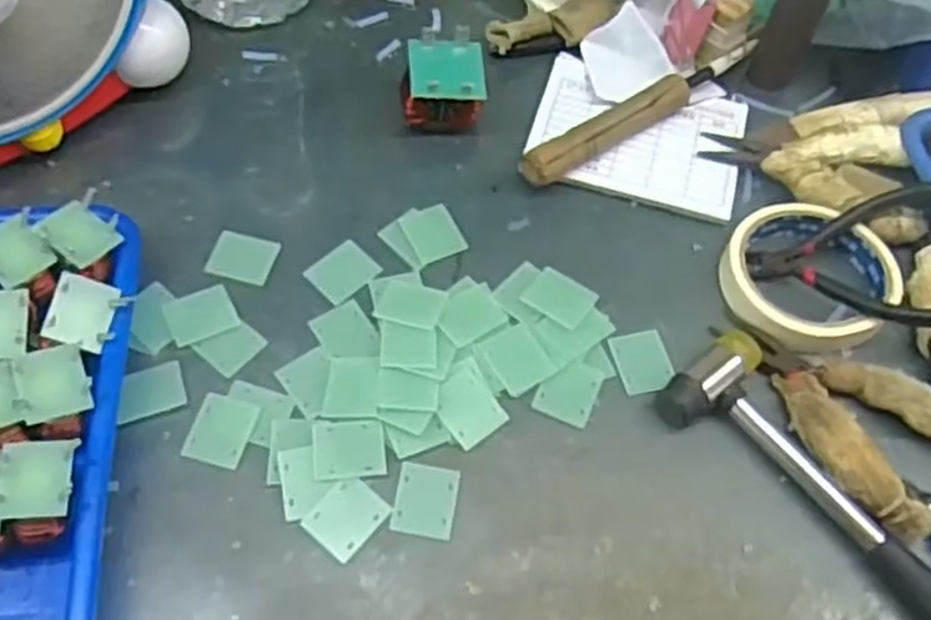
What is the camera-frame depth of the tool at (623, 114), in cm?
55.9
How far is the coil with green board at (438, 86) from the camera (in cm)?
55.6
